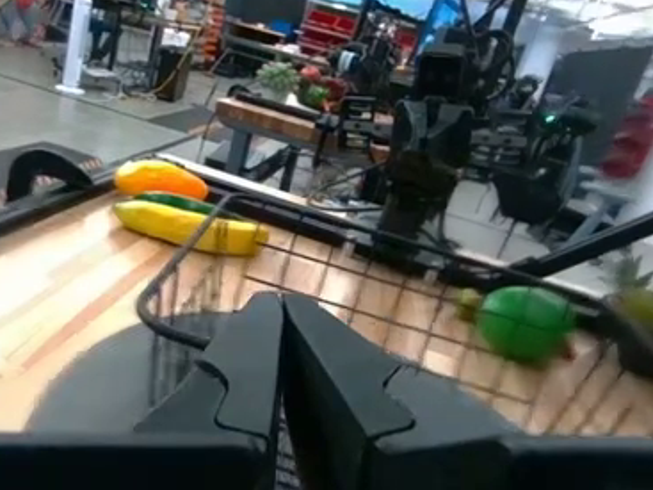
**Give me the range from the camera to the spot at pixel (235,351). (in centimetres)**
About 7.8 centimetres.

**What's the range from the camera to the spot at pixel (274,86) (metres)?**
About 1.986 metres.

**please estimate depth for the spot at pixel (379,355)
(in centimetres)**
About 7.9 centimetres.

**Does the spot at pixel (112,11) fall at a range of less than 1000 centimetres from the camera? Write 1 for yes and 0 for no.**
1

